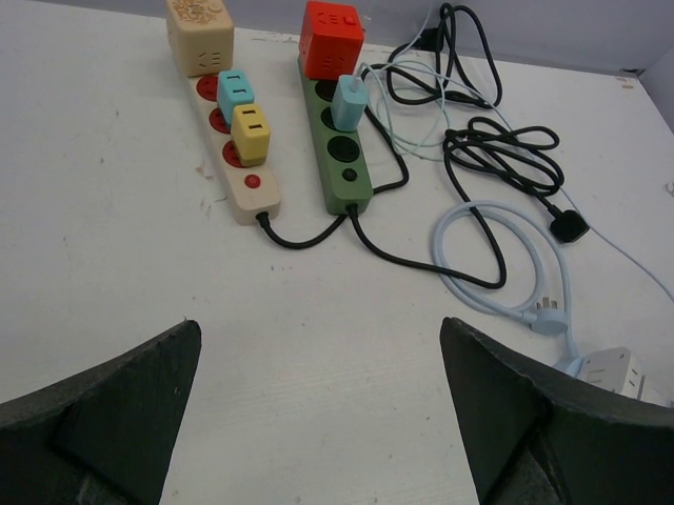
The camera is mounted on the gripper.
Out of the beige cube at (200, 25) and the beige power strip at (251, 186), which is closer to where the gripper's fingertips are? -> The beige power strip
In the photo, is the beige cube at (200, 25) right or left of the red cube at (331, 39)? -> Left
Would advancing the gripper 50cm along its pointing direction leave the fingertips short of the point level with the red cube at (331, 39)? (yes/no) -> No
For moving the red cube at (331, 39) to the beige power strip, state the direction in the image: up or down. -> Down
